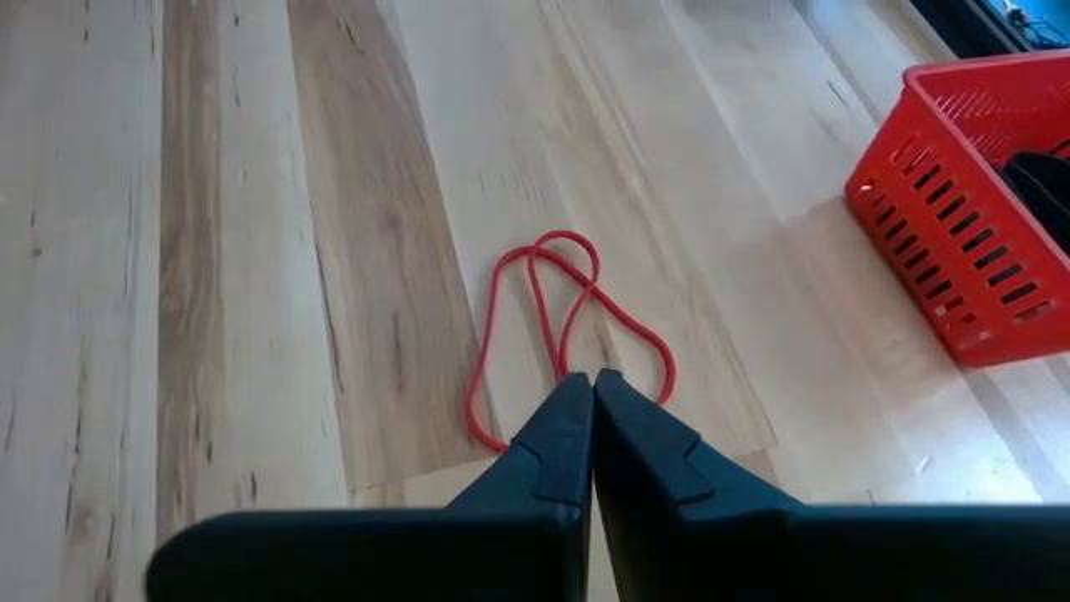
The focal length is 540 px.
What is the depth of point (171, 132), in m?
0.183
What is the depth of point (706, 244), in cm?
20.9
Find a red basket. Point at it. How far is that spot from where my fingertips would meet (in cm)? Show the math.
Where the fingertips would meet: pixel (598, 394), depth: about 10.9 cm
Red basket: pixel (978, 261), depth: about 18.8 cm
Ahead = object depth - fingertip depth = 18.8 - 10.9 = 7.9 cm
Right of the fingertips: about 14.1 cm
Down from the fingertips: about -3.2 cm
Total distance = sqrt(ahead^2 + right^2 + down^2) = sqrt(7.9^2 + 14.1^2 + (-3.2)^2) = 16.5 cm
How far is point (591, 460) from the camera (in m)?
0.070
